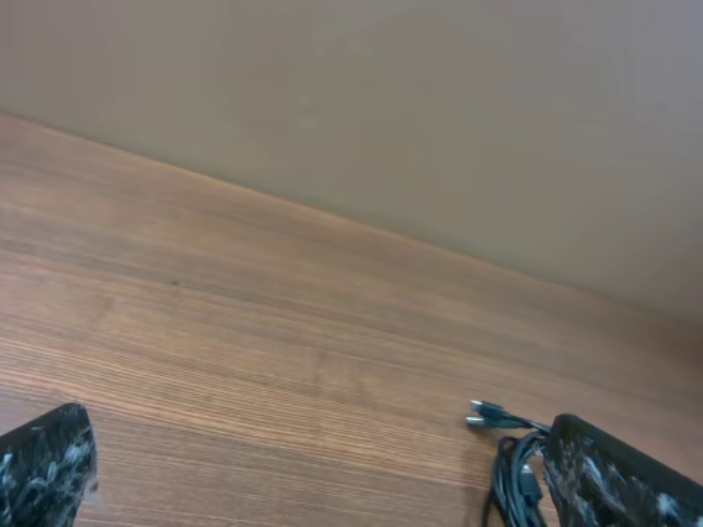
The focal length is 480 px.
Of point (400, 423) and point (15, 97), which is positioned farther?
point (15, 97)

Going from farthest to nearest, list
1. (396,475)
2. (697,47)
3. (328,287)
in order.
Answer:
(697,47) → (328,287) → (396,475)

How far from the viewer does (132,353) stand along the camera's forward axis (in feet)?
1.016

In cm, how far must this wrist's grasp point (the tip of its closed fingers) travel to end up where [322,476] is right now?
21.5

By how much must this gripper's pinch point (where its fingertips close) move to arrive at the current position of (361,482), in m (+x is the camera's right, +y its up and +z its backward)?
(0.012, -0.102, -0.200)

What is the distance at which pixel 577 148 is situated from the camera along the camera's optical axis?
0.621m

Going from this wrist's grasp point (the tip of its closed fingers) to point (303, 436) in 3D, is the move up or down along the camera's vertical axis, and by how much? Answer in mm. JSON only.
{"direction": "down", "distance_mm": 79}

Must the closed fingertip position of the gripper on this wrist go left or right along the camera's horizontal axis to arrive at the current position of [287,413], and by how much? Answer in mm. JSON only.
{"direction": "left", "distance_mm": 37}

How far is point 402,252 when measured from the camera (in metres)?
0.608

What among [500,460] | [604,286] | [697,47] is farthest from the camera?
[604,286]

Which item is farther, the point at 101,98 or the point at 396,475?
the point at 101,98

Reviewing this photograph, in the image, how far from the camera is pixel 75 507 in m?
0.087

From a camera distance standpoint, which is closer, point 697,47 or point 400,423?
point 400,423

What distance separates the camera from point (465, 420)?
0.381 metres

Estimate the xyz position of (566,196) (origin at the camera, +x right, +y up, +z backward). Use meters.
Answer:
(0.289, 0.090, -0.656)

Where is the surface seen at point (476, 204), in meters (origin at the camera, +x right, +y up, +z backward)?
(0.168, 0.080, -0.652)

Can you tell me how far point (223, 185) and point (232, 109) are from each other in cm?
9.2

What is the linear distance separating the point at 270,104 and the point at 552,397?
0.440 metres

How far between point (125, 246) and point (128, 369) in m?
0.145

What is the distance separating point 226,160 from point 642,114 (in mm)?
522

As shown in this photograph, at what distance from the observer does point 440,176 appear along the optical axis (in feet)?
2.057

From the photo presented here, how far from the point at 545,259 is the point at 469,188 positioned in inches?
6.73

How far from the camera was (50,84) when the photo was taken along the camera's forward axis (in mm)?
529

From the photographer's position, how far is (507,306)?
58.8 cm

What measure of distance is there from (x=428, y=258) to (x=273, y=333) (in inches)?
11.64

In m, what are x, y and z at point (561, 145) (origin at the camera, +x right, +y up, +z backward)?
(0.267, 0.150, -0.618)

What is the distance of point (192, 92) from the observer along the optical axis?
0.549m
